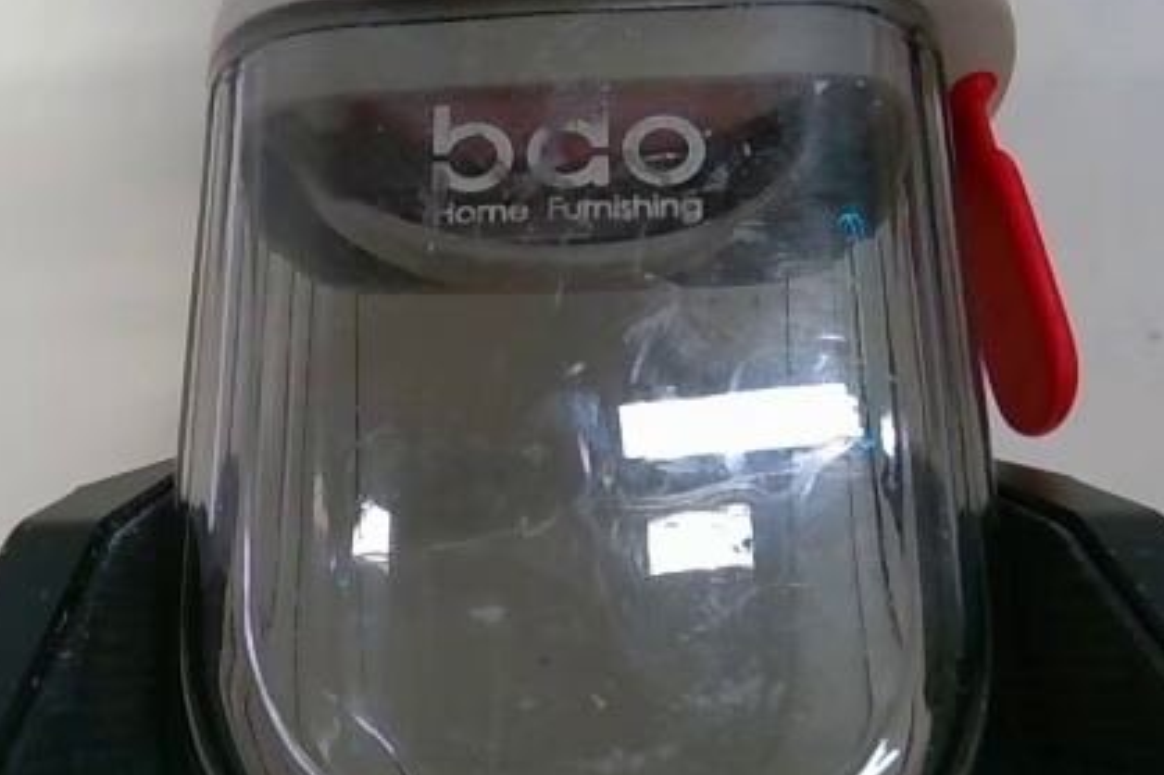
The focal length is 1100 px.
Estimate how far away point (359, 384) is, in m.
0.09
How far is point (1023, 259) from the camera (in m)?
0.09
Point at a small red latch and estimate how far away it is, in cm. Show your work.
Position in the image: (1015, 293)
Opposite edges: (956, 83), (1051, 432)
Apparent size = sqrt((1051 - 956)^2 + (432 - 83)^2) = 362 px
Actual size: about 3.3 cm
Distance from the camera = focal length * actual size / apparent size = 1100 * 3.3 / 362 = 10.0 cm
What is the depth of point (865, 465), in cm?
8.2
